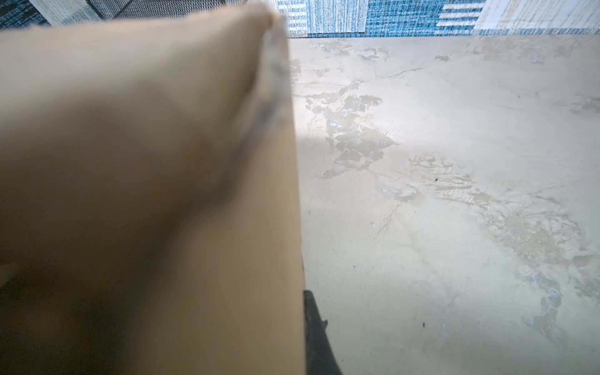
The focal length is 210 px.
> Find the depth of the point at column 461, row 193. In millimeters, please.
257 mm
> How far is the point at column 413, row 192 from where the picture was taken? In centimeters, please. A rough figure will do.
27 cm
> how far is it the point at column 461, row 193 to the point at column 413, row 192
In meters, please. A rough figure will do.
0.05 m
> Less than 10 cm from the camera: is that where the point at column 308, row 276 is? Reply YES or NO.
NO
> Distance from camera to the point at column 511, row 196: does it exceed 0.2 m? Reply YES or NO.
YES
